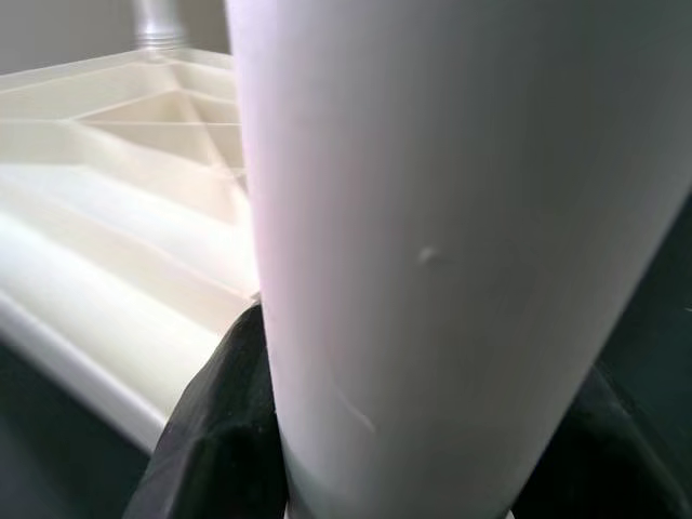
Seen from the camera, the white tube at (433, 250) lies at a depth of 2.0 in.
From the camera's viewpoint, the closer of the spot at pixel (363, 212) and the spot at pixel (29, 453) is the spot at pixel (363, 212).
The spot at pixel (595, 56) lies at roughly 1.6 in from the camera.
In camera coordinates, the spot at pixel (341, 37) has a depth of 1.7 in.
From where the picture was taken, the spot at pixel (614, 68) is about 1.6 in away.
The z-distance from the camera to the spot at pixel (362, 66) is 1.7 in.
